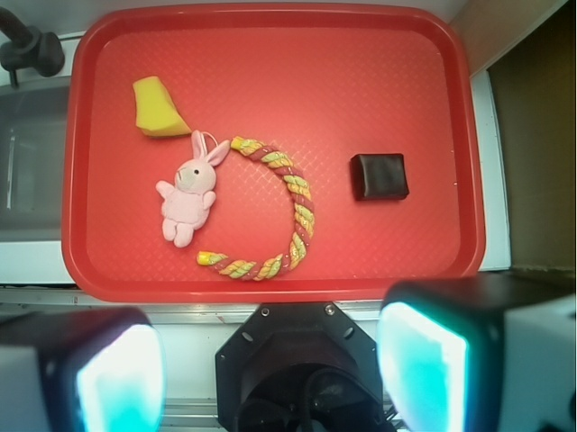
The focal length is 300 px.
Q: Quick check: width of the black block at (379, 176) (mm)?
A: 49 mm or so.
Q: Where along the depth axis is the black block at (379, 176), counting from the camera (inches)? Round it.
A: Estimated at 11 in.
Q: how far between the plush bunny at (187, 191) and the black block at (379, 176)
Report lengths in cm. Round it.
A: Straight line: 17 cm.
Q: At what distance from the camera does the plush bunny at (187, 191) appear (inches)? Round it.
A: I'd say 10 in.
